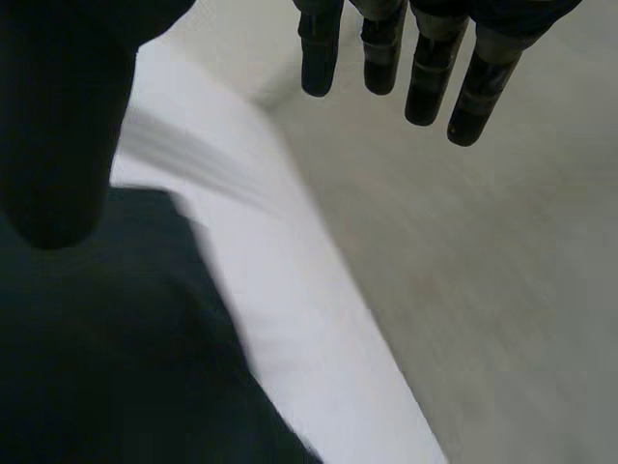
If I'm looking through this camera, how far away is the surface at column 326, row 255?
692mm

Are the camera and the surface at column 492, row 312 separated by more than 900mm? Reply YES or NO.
NO

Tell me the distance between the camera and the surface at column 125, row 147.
426mm

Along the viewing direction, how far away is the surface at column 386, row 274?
694mm

